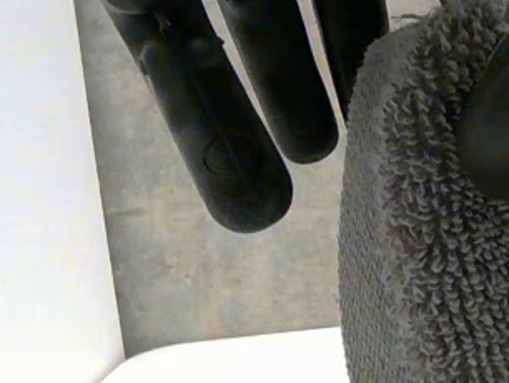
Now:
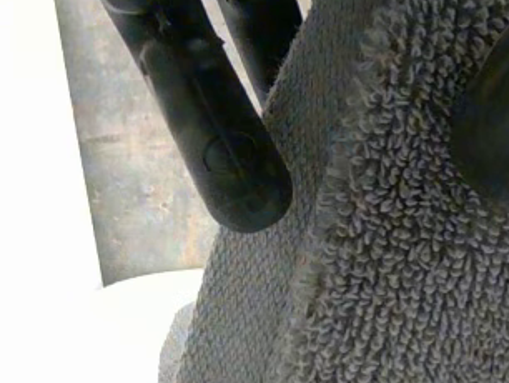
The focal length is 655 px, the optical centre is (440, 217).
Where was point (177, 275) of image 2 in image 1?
[200, 344]
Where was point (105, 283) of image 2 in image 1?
[128, 355]
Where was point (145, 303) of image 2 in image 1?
[167, 379]
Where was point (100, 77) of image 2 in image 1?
[127, 152]
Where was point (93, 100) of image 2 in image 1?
[120, 175]
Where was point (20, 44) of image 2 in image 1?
[51, 126]
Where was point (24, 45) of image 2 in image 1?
[55, 127]
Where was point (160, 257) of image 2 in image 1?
[181, 327]
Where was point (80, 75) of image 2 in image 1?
[107, 150]
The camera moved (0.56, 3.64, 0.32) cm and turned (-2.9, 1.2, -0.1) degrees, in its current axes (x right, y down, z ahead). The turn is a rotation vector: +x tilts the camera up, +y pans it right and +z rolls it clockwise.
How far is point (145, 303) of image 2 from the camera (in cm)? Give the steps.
In image 1: (167, 379)
Lens distortion: small
Corrected for the turn = (167, 379) rotated by (2.9, -1.2, 0.1) degrees = (154, 345)
Parallax in y = 345 - 303 = 42 px
Pixels from centre = 345 - 217 = 128 px
Depth = (focal length * move down - pixels from centre * move ahead) / parallax = (655 * 3.64 - 128 * 0.32) / 42 = (2384.2 - 40.96) / 42 = 2343.24 / 42 = 55.8 cm
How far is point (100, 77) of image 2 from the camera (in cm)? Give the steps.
In image 1: (127, 152)
Lens distortion: small
Corrected for the turn = (127, 152) rotated by (2.9, -1.2, 0.1) degrees = (108, 117)
Parallax in y = 117 - 77 = 40 px
Pixels from centre = 117 - 217 = -100 px
Depth = (focal length * move down - pixels from centre * move ahead) / parallax = (655 * 3.64 - (-100) * 0.32) / 40 = (2384.2 - (-32)) / 40 = 2416.2 / 40 = 60.4 cm
